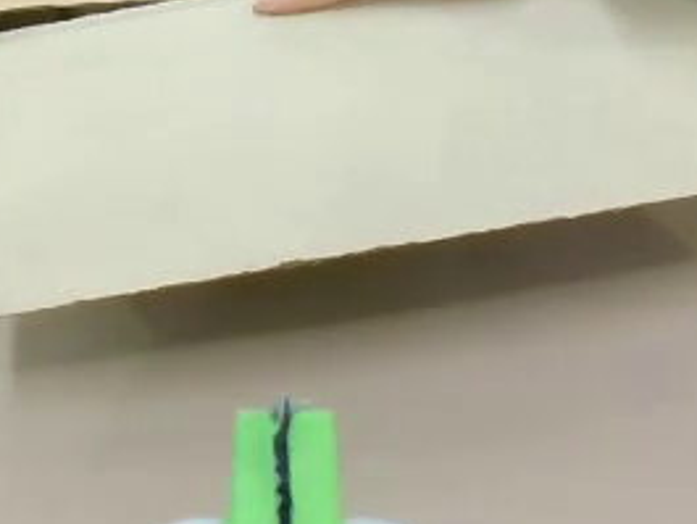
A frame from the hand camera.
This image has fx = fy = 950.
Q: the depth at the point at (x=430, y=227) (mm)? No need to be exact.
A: 335 mm
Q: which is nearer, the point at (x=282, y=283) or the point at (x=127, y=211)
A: the point at (x=127, y=211)
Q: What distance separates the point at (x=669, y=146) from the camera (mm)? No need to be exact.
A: 346 mm
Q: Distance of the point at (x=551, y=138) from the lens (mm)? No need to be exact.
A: 346 mm
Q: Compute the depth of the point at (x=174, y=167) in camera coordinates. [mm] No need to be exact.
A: 345 mm
